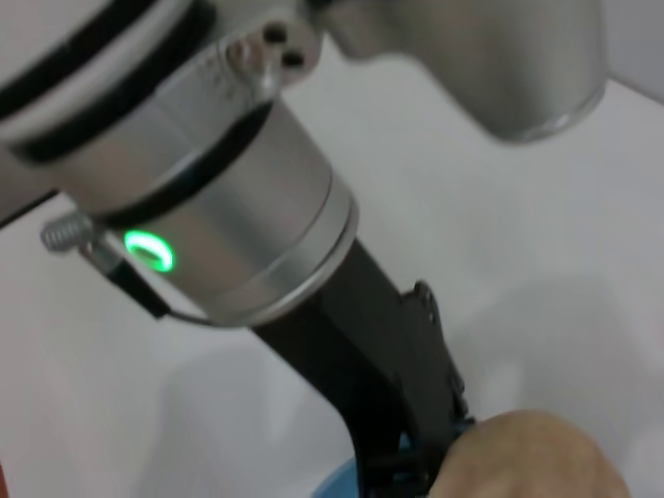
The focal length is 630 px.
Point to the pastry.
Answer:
(534,457)

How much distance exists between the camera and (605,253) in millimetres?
454

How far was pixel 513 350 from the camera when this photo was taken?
0.43 m

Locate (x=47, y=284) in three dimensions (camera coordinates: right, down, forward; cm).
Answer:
(-26.8, 3.2, 58.2)

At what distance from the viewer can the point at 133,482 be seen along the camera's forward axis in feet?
1.44

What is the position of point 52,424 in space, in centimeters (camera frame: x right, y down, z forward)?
(-21.9, 13.4, 48.6)

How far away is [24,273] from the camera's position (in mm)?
599

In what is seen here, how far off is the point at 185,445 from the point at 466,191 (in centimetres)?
29.5

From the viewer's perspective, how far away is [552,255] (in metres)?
0.46

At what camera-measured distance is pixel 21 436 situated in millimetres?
487

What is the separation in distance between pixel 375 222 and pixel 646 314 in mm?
215

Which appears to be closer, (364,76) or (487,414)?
(487,414)

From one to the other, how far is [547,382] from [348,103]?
0.35m

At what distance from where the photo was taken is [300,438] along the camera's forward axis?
1.401 feet

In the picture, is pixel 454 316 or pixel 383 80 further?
pixel 383 80

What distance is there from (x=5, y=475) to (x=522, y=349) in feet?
1.27

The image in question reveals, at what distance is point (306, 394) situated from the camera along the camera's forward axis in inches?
17.55
